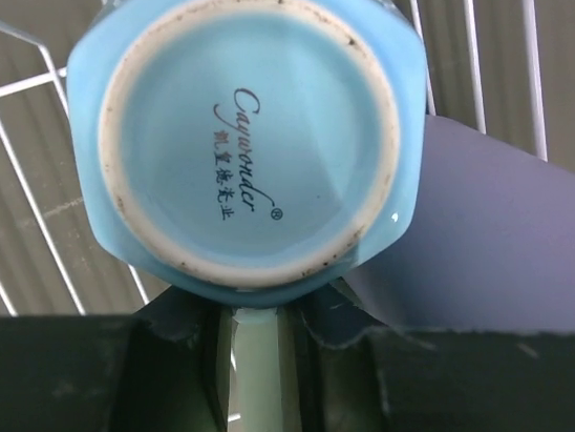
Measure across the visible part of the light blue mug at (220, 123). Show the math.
True size: about 5.8 cm
Endpoints: (70, 123), (423, 123)
Apparent size = 423 - 70 = 353 px
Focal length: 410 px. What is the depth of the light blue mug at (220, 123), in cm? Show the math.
Depth = focal length * true size / apparent size = 410 * 5.8 / 353 = 6.7 cm
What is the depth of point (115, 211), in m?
0.068
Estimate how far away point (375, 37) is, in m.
0.063
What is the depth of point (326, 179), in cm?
6.7
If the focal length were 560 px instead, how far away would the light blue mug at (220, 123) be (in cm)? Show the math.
Depth = focal length * true size / apparent size = 560 * 5.8 / 353 = 9.2 cm
